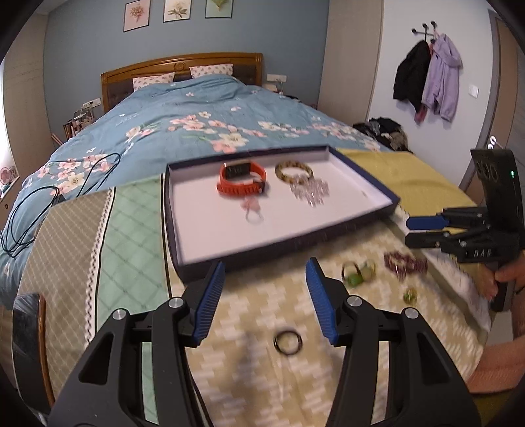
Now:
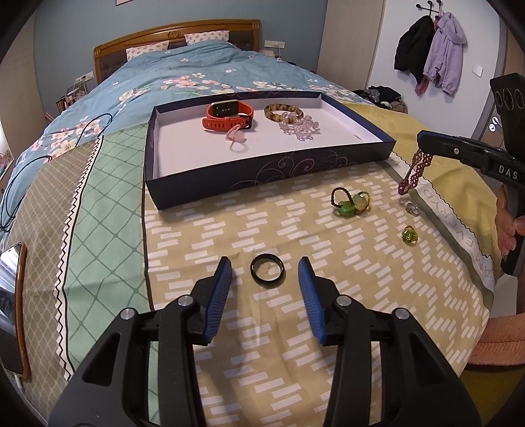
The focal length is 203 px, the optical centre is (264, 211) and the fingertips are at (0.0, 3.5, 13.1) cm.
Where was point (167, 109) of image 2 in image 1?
[179, 167]
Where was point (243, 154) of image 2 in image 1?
[259, 227]
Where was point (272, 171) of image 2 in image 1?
[287, 248]
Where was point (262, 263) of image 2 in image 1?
[283, 338]
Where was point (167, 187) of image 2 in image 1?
[193, 269]
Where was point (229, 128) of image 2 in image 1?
[243, 194]
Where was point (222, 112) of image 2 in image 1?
[235, 172]
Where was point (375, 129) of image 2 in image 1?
[380, 186]
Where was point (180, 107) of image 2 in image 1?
[192, 165]
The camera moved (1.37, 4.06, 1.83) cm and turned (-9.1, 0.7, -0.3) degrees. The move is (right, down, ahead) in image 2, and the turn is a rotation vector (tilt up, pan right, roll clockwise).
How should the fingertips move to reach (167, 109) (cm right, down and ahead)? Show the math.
In image 1: (179, 167)
Lens distortion: too large to triangulate
Depth ≈ 24.6 cm
Right of the camera ≈ -14.4 cm
Down from the camera ≈ -15.0 cm
From the fingertips = (right, down, depth) - fingertips = (-14.4, -15.0, 24.6) - (0.0, 3.5, 13.1) = (-14.4, -18.5, 11.5) cm
Would the fingertips close on that exact spot? no
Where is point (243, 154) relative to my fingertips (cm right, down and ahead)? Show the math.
In image 1: (259, 227)
Lens distortion: small
Corrected for the turn = (259, 227) rotated by (9.1, -0.7, 0.3) degrees = (257, 195)
Parallax in y = 195 - 154 = 41 px
Pixels from centre = 195 - 211 = -16 px
Depth = (focal length × move down - pixels from centre × move ahead) / parallax = (203 × 4.06 - (-16) × 1.83) / 41 = (824.18 - (-29.28)) / 41 = 853.46 / 41 = 20.8 cm
Right of the camera ≈ -2.3 cm
Down from the camera ≈ -6.1 cm
From the fingertips = (right, down, depth) - fingertips = (-2.3, -6.1, 20.8) - (0.0, 3.5, 13.1) = (-2.3, -9.6, 7.7) cm
Would the fingertips close on that exact spot? no
